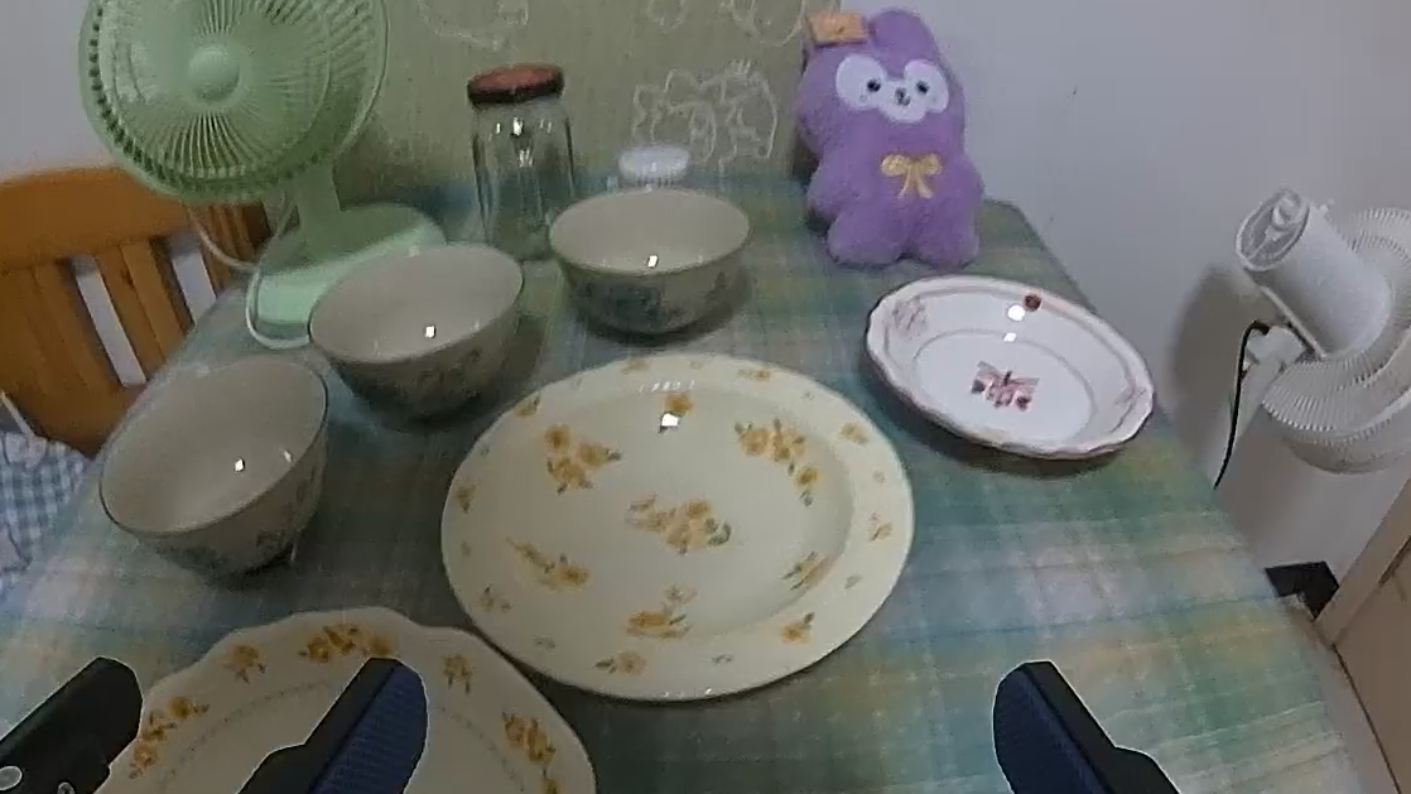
After a 180-degree roll of the camera about its lens axis, is the purple plush rabbit at pixel <879, 106> pictured to the left or right of the white fan at pixel <1369, 369>? Answer: right
Is pulling the purple plush rabbit at pixel <879, 106> to the left in the photo a way to move it away from the white fan at pixel <1369, 369>? Answer: yes
